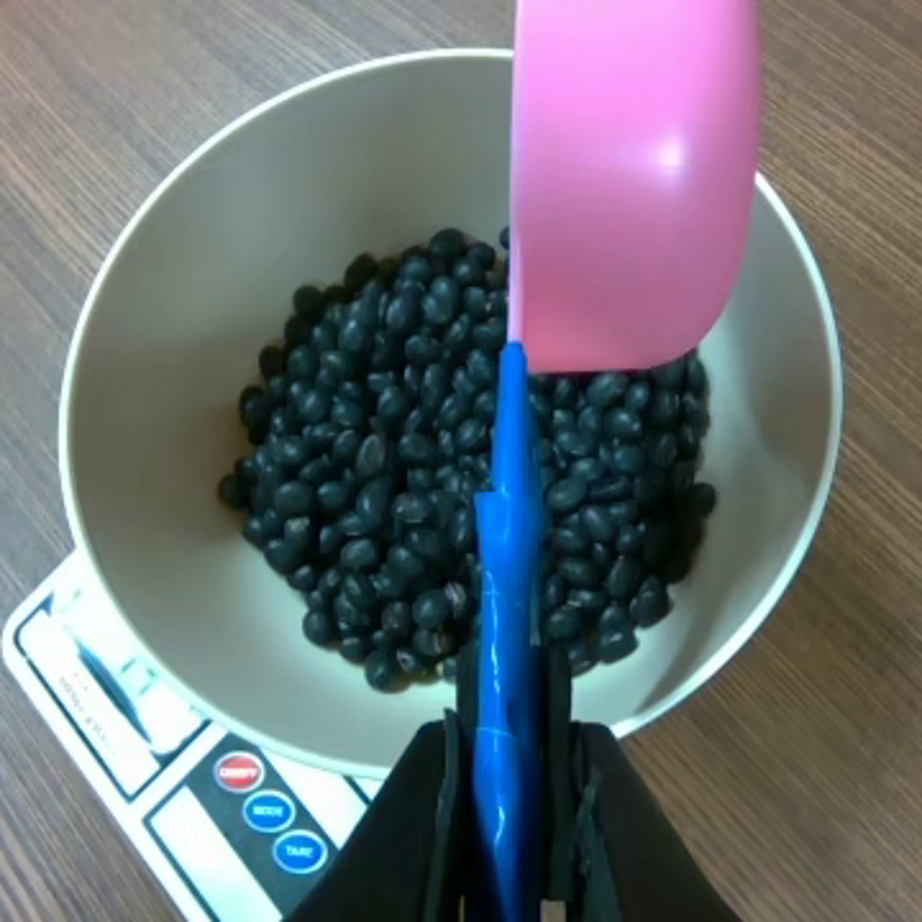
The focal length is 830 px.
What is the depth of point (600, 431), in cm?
22.7
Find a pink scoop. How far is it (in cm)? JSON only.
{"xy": [638, 67], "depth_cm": 10.4}
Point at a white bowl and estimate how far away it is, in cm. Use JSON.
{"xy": [364, 162], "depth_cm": 22.3}
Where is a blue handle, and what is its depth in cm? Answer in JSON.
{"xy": [508, 508], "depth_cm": 9.6}
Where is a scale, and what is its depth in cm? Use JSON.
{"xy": [234, 818], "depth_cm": 23.4}
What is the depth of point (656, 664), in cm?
18.5
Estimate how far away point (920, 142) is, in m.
0.299
